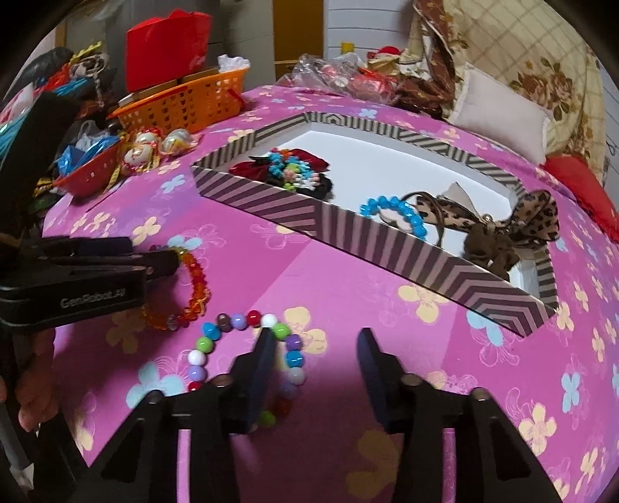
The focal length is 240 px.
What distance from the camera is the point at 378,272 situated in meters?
0.158

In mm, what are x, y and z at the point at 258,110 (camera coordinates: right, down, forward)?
(-127, -393, 462)

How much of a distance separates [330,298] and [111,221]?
0.276 metres

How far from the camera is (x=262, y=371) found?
91mm

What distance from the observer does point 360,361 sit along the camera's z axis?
11.0 cm

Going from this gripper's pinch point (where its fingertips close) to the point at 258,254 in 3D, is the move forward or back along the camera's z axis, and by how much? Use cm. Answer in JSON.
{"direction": "forward", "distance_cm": 4.0}

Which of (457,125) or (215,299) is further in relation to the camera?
(457,125)

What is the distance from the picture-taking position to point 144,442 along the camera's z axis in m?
0.043

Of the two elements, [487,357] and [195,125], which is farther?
[195,125]

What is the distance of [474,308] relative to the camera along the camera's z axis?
0.133 meters

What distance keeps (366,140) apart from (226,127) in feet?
0.937

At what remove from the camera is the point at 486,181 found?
0.238 metres

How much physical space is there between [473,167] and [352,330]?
0.917 feet

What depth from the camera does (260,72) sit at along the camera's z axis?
1062 mm

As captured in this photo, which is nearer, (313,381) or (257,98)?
(313,381)

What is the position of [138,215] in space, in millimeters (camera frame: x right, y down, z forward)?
(-195, -67, 211)

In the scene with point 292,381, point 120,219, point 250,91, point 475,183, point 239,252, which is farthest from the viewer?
point 250,91

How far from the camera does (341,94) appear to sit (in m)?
0.622

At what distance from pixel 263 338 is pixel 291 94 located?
0.729 meters

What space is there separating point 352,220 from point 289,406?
0.362 ft

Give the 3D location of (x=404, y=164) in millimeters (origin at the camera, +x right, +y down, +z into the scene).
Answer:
(117, -138, 261)

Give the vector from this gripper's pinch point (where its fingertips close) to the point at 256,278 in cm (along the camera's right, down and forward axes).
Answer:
(-3.7, -3.4, 2.6)

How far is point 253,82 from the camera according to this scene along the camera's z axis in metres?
1.136

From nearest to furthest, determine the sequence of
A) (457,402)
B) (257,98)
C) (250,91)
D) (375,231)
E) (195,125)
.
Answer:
(457,402) → (375,231) → (195,125) → (257,98) → (250,91)

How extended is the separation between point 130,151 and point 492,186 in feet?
1.791

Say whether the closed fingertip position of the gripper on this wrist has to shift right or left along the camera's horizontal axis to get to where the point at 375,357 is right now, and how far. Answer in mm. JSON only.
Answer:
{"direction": "right", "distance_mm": 25}

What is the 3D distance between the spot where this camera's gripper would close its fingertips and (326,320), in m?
0.014
